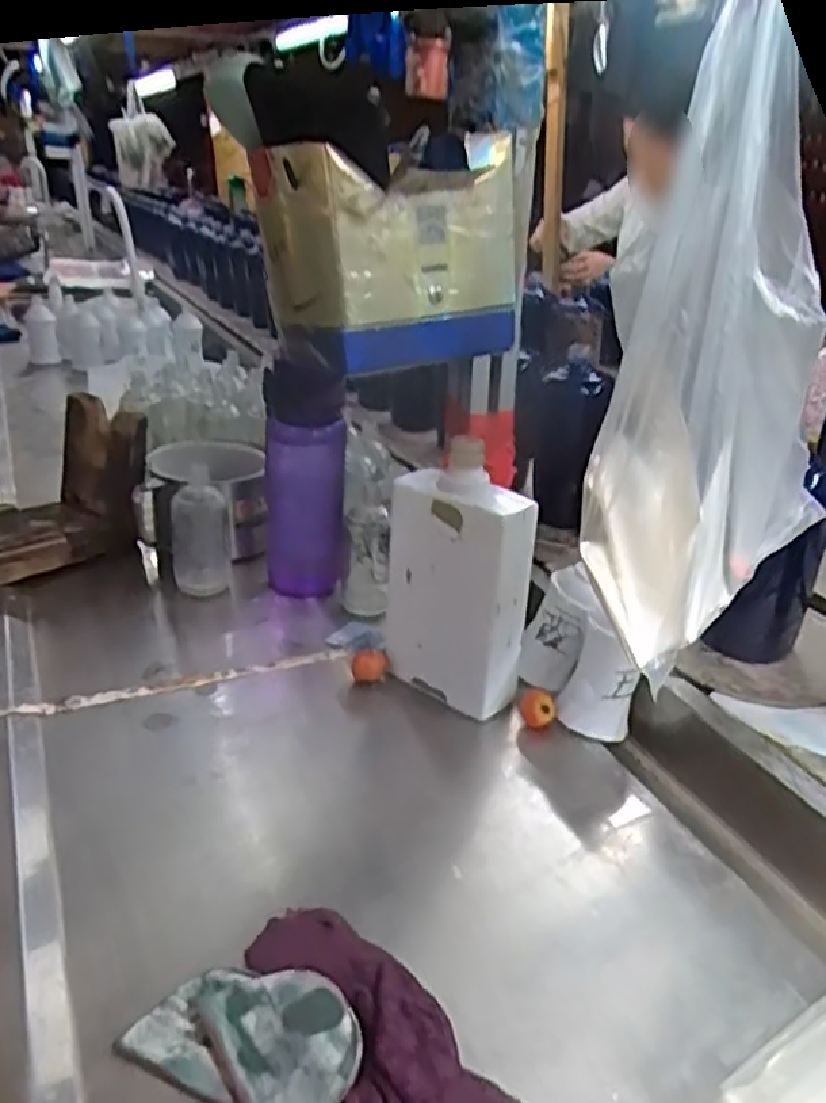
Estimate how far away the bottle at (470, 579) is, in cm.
64.4
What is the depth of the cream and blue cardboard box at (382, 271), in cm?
57.3
